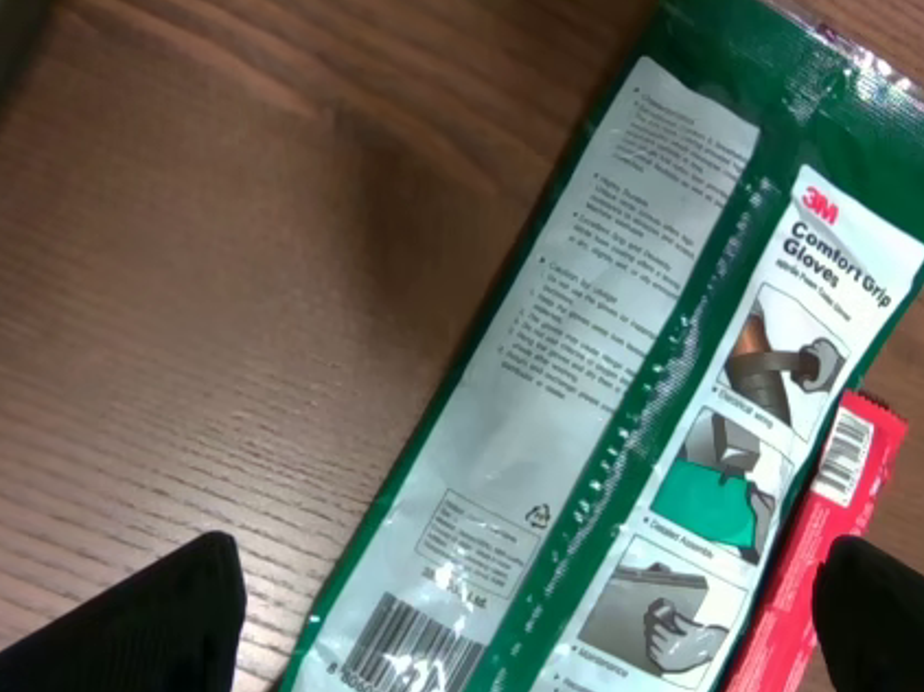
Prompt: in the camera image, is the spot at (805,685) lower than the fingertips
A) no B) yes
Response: B) yes

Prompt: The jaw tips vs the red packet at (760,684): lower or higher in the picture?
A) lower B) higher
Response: B) higher

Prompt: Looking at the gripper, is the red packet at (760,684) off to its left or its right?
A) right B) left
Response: A) right

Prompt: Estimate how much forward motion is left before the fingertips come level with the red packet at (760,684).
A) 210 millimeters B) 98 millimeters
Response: B) 98 millimeters

